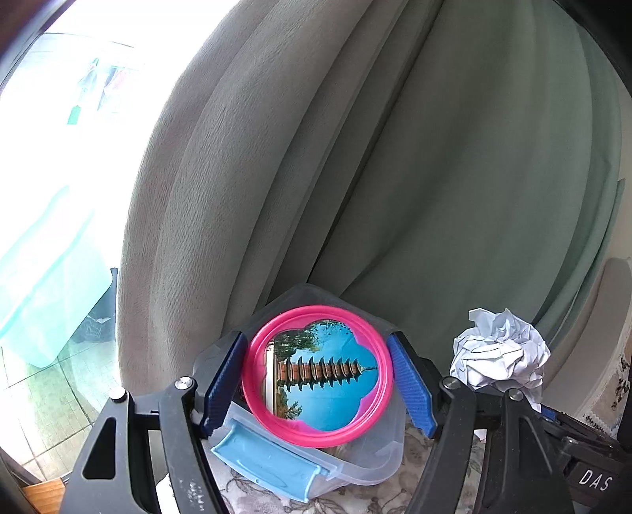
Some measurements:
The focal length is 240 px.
Tell me how far it is between the surface at (384, 368) and the surface at (423, 420).

around 1.4 inches

What is the distance between the camera and the surface at (384, 368)?

around 3.9 inches

Along the optical axis, what's the offset from the surface at (199, 400) to the surface at (351, 348)?

around 1.7 inches

How far back from the lens is the surface at (432, 407)?

around 2.5 inches

Could you check if the surface at (146, 401) is closer to the camera than 4.7 inches?

yes

